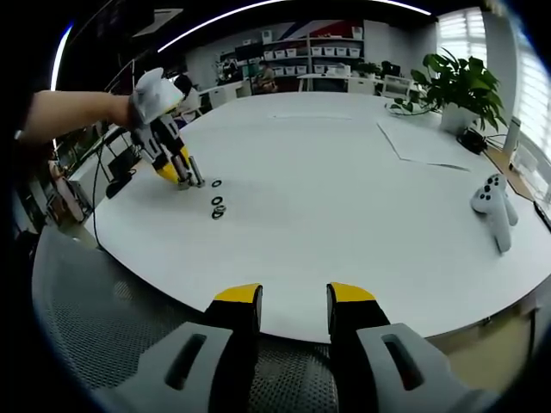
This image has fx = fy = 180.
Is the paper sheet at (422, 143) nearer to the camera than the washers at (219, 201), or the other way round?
the washers
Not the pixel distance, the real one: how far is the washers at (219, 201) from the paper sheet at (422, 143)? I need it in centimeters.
around 50.2 centimetres
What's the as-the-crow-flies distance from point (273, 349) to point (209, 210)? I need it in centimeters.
around 21.0 centimetres
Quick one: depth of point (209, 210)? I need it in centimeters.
around 25.9 centimetres
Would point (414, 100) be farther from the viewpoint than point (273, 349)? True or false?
true
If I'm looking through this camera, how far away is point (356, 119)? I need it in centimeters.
around 50.0 centimetres
